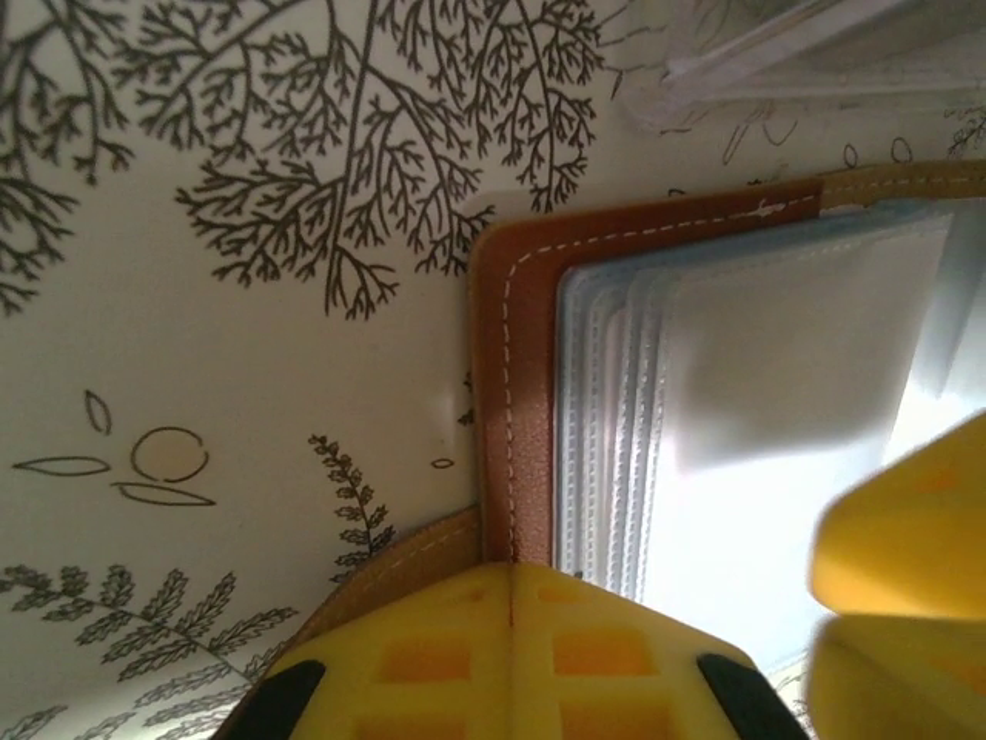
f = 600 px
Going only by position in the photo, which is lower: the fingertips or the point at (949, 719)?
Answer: the point at (949, 719)
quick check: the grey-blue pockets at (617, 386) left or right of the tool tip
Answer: right
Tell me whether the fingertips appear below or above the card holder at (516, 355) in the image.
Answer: below
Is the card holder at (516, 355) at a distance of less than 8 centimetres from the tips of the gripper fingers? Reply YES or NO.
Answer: YES
